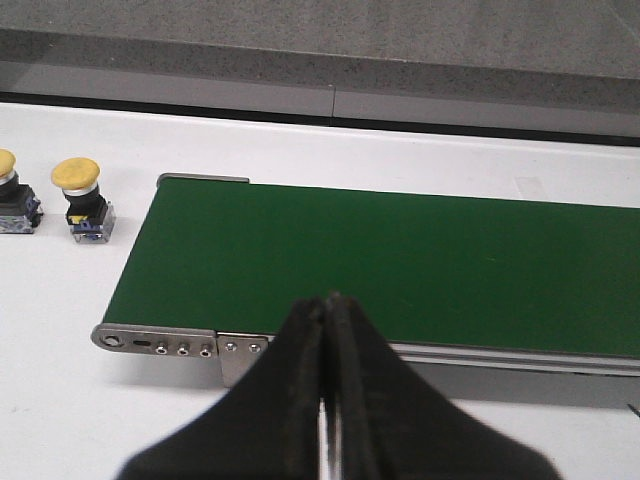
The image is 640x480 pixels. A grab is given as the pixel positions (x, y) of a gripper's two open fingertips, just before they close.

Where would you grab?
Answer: [[48, 208], [119, 187]]

